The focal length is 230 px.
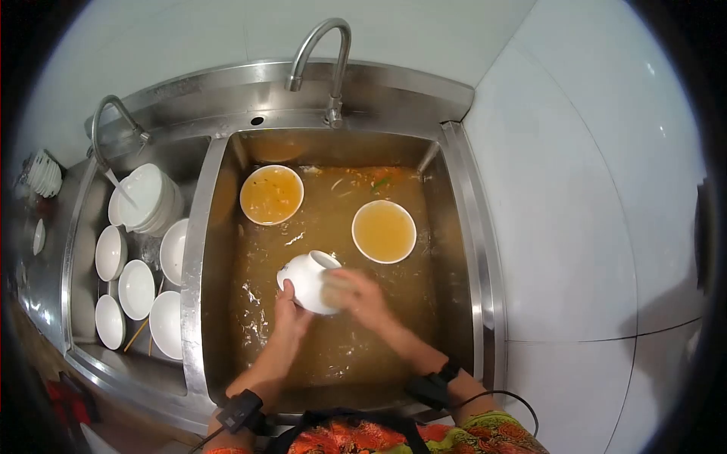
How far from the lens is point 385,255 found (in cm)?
56.2

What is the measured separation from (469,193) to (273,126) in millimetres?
472

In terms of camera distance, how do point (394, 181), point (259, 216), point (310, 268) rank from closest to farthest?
point (310, 268), point (259, 216), point (394, 181)

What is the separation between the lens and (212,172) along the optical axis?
0.40 meters

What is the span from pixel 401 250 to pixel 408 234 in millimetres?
45

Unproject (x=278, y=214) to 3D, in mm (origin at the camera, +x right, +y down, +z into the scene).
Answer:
(-199, -55, 559)

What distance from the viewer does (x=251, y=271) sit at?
507 millimetres

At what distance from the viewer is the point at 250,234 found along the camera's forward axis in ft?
1.76

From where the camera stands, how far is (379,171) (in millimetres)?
630

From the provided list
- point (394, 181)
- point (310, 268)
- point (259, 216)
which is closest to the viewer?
point (310, 268)

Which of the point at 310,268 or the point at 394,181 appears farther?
the point at 394,181

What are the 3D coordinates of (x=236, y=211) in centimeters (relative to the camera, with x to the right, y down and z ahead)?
(-31.0, -6.4, 53.8)

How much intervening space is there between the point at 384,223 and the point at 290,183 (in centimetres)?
26.3

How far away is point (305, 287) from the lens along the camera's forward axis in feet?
1.53

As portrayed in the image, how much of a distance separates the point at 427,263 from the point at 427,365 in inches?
11.53

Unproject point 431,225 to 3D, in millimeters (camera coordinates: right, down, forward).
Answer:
(196, -30, 602)

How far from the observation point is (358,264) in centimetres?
56.0

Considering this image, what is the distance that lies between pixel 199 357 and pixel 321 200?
46.7cm

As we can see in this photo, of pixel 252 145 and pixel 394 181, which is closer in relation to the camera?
pixel 252 145

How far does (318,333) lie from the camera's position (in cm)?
49.9

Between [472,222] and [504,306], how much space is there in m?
0.19

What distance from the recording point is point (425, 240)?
587 millimetres
